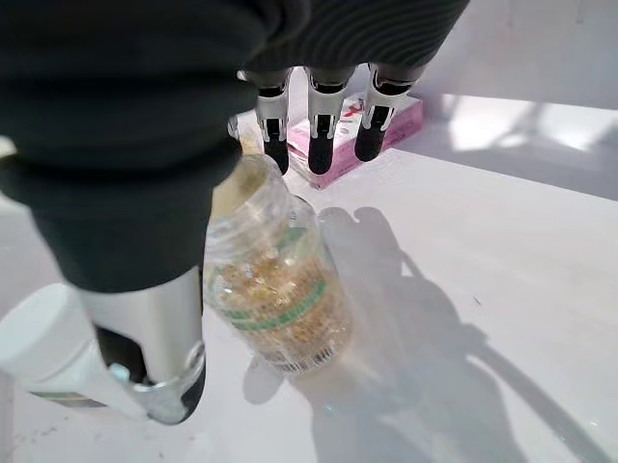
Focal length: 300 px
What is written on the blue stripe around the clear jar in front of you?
The stripe around the clear jar is green, not blue.

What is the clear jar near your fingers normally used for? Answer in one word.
Storage

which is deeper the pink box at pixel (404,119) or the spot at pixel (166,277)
pink box at pixel (404,119)

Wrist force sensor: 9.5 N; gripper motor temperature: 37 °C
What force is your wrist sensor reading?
9.5 N

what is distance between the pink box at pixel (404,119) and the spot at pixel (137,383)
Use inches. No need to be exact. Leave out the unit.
10

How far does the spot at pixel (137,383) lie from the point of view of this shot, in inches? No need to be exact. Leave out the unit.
3

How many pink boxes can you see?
Just one

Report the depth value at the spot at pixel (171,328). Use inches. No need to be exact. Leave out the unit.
3

